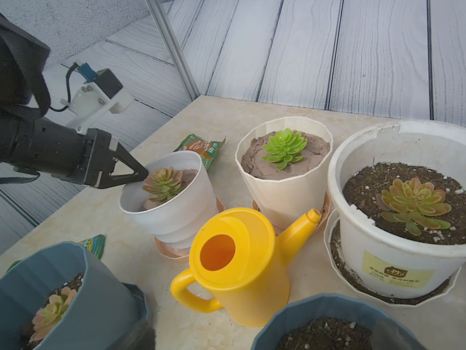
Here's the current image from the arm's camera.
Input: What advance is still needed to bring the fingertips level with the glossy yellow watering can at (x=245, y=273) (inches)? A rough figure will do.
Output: 4 inches.
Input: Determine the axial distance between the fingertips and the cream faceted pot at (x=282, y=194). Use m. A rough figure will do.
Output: Approx. 0.19 meters.
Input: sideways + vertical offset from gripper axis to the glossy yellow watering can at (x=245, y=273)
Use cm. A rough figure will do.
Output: Move the gripper 2 centimeters to the left and 7 centimeters down.
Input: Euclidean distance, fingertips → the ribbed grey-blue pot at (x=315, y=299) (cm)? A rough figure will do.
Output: roughly 10 centimeters
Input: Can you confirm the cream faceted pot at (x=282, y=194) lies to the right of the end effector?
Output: yes
